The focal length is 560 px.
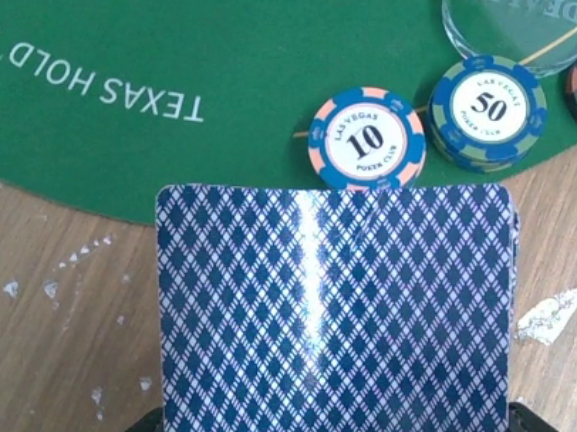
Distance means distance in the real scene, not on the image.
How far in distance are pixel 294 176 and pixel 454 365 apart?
0.138m

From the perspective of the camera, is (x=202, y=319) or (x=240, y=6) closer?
(x=202, y=319)

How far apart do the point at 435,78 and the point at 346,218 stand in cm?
15.0

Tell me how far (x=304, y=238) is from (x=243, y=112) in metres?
0.146

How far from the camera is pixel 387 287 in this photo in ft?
0.258

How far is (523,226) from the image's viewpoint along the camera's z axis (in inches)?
7.69

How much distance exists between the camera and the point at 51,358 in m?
0.207

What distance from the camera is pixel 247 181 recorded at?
211mm

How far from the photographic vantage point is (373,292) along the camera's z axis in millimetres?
79

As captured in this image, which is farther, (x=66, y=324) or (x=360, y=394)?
(x=66, y=324)

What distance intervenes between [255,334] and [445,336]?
0.027m

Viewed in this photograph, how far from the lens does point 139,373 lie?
0.202m

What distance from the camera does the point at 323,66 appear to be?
0.218 metres

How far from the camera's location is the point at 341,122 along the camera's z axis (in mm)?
193

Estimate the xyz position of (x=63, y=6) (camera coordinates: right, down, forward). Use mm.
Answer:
(-92, -86, 239)

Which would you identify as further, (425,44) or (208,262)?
(425,44)

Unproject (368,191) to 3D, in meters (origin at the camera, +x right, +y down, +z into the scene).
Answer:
(0.011, -0.003, 0.079)
